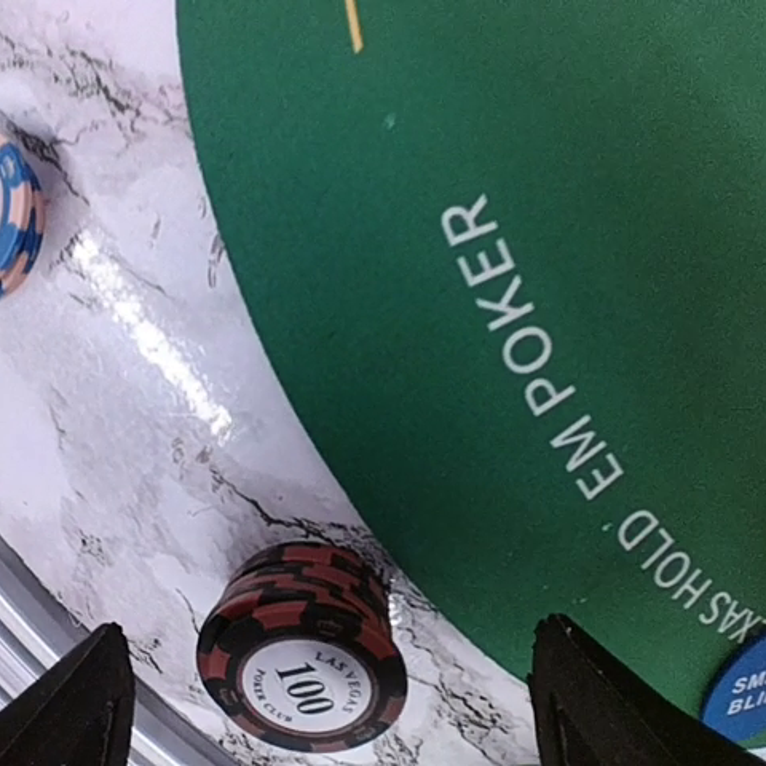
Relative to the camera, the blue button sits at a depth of 11.5cm.
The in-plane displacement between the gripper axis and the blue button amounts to 13.5cm to the right and 4.7cm down.
